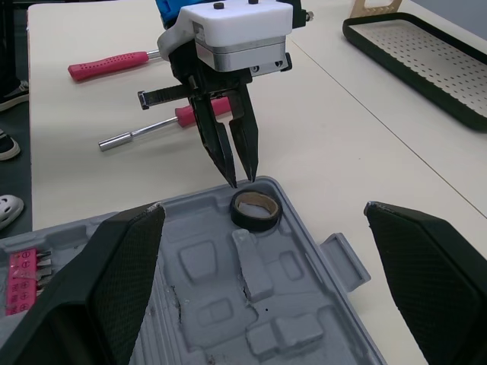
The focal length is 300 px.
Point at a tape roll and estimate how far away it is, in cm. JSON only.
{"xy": [253, 223], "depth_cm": 24.2}
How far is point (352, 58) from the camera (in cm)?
47.8
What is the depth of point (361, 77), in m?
0.444
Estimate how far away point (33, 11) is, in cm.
49.1
